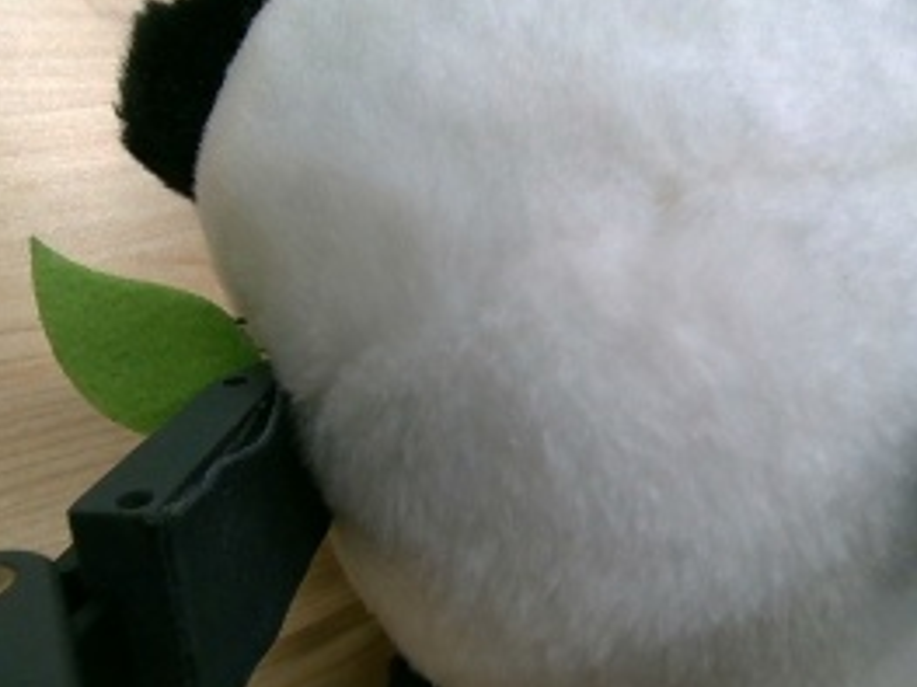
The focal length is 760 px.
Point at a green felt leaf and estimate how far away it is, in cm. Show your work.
Pixel: (127, 343)
Endpoints: (105, 414), (150, 282)
Size in pixels = sqrt((150 - 105)**2 + (414 - 282)**2) = 139 px
Actual size ~ 2.1 cm
Distance = focal length * actual size / size in pixels = 760 * 2.1 / 139 = 11.5 cm
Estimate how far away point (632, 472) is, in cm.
7.6
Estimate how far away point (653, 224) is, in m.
0.08
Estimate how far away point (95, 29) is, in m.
0.21
